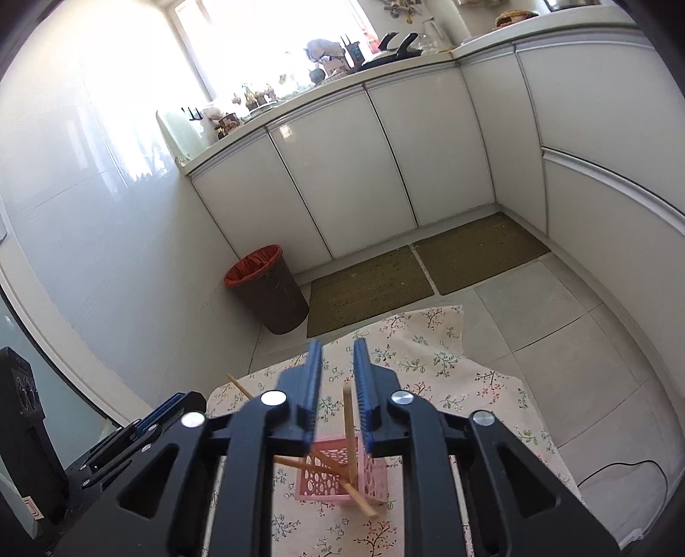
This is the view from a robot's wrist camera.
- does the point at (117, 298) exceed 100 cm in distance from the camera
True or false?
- false
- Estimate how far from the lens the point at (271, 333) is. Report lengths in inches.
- 43.1 in
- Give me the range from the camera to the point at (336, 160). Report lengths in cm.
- 93.3 cm
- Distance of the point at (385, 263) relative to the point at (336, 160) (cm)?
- 48.6 cm
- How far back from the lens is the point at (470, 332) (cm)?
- 69.2 cm
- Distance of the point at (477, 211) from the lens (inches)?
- 41.7 in
